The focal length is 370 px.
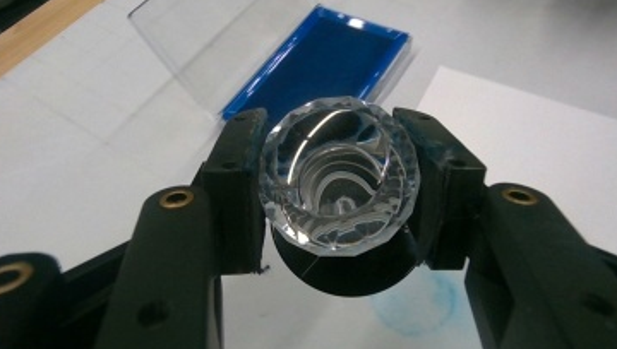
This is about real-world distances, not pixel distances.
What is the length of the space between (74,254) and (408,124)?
231 millimetres

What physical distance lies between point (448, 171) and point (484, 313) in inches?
1.20

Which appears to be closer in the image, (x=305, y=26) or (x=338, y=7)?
(x=305, y=26)

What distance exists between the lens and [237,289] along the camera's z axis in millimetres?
215

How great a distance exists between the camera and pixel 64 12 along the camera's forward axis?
40.4 cm

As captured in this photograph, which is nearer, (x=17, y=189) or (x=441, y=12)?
(x=17, y=189)

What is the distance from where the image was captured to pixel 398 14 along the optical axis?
31.5 cm

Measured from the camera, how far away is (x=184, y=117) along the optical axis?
0.934 ft

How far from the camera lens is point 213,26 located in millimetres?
256

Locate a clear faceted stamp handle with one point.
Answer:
(338, 175)

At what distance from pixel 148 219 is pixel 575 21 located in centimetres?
35.2

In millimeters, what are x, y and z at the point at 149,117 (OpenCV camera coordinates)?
(-124, -45, 288)

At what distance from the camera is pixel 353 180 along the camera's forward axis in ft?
0.32

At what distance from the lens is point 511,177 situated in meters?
0.23

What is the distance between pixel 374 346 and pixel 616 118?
21.6 cm

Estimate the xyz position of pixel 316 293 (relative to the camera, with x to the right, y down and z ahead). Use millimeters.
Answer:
(4, 66, 209)

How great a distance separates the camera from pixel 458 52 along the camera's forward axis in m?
0.29
